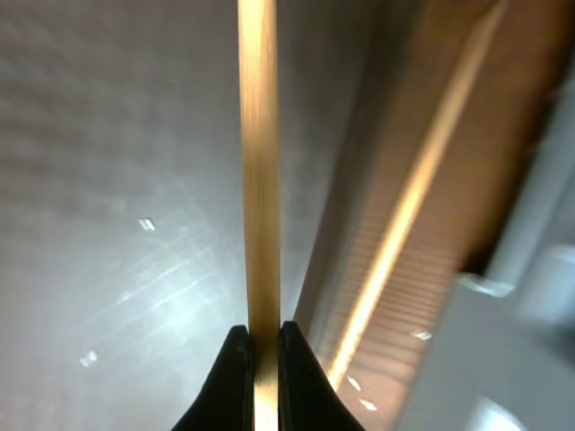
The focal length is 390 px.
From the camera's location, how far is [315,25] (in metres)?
0.188

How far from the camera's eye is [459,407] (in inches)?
7.32

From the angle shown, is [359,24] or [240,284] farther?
[240,284]

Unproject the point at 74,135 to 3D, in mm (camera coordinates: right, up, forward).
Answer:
(-111, 42, 196)

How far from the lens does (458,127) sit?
20.3cm

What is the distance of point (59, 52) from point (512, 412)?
25.9 cm

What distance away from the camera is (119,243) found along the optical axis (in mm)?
208

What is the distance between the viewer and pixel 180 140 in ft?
0.649

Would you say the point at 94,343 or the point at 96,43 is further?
the point at 94,343

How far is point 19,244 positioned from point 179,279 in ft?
0.298

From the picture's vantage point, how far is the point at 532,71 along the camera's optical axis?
19.8 cm

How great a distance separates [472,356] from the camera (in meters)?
0.185

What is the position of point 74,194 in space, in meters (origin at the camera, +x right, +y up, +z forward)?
(-0.114, 0.011, 0.202)

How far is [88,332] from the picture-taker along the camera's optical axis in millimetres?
219

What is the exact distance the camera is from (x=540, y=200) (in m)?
0.165

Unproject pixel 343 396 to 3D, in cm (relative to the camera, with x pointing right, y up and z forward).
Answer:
(3.3, -10.9, 23.6)

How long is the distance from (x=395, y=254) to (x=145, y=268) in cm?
13.8

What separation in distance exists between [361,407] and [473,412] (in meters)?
0.078

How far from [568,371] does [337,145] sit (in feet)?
0.428

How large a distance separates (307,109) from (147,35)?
3.42 inches
